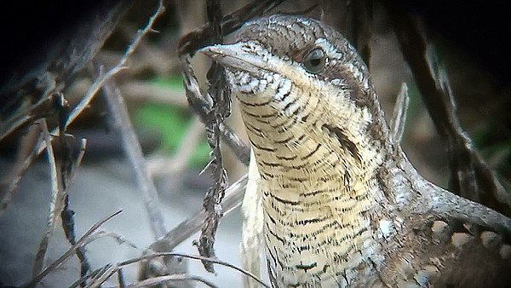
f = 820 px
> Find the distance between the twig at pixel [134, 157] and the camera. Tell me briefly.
Looking through the camera, the twig at pixel [134, 157] is about 0.195 m away.
